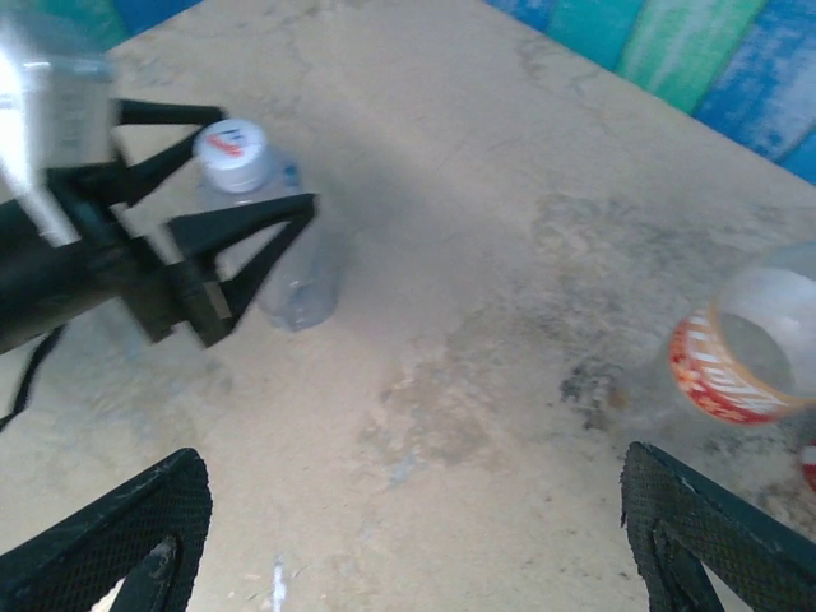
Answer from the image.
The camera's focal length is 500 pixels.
What's the lateral misalignment of the white cap located at (233,152) relative to the jaws? Use cm. Roughly is fine.
9 centimetres to the left
Estimate the left/right move needed to align the gripper with the bottle located at (735,364). Use cm. Roughly is fine.
14 centimetres to the right
Along the tool's pointing axis, how far past the tip is the white cap located at (233,152)? Use cm. Roughly is fine.
17 centimetres
How far ahead of the fingertips, along the gripper's axis, is the bottle located at (735,364)? Use cm. Roughly is fine.
11 centimetres
How far is the white cap located at (233,152) from the tool's pointing line, up or down, in the wrist camera image? Use cm. Roughly is fine.
3 centimetres up
